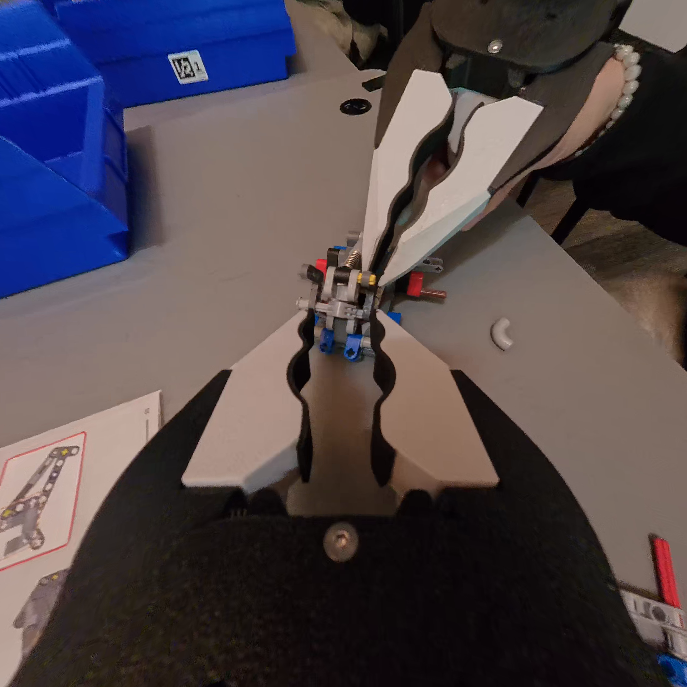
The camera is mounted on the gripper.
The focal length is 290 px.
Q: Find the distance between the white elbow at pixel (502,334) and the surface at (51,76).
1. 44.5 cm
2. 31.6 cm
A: 1
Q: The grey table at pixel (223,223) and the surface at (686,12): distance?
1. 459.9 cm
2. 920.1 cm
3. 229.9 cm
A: 3
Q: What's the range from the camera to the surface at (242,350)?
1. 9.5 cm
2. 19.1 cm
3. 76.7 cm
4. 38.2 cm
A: 2
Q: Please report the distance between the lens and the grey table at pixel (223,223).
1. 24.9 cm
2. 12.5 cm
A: 1
